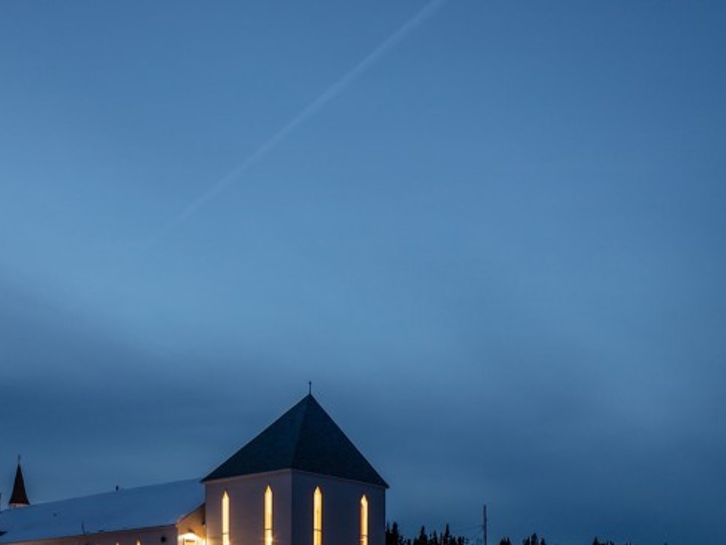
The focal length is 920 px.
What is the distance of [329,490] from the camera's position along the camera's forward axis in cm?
4887

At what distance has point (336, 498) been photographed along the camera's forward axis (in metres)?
49.0

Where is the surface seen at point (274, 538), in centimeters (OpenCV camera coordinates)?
(-445, 1350, 4660)

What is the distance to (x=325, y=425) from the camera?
169ft

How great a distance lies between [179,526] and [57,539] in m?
13.7

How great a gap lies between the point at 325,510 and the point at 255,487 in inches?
152

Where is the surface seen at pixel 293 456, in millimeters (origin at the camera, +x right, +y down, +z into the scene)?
(-3527, 9510, 47279)

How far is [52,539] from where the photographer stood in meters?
60.3

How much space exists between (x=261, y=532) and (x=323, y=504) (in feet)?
11.5

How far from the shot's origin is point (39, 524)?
212 ft

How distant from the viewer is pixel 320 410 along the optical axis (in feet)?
172

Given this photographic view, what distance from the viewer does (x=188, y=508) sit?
170 ft

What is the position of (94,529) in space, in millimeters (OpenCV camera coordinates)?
(-16321, 15741, 56674)

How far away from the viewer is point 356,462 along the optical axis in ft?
168

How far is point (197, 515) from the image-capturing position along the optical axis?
51687mm
